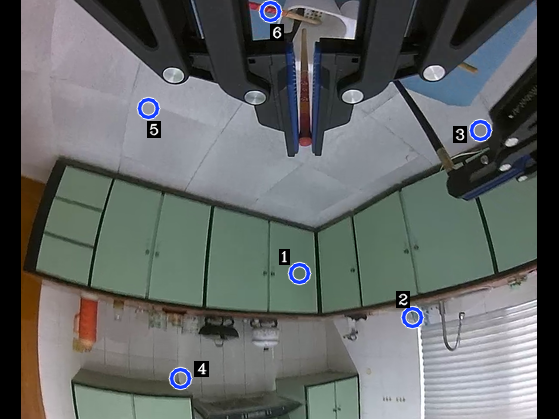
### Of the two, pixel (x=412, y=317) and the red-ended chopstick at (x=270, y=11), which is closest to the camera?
the red-ended chopstick at (x=270, y=11)

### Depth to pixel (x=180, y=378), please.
1.66 m

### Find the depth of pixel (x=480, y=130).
1.07 m

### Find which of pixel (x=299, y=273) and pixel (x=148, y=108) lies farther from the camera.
pixel (x=299, y=273)

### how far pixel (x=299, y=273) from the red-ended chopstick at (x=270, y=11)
1.97 m

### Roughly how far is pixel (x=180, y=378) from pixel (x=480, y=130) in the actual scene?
2.63 m

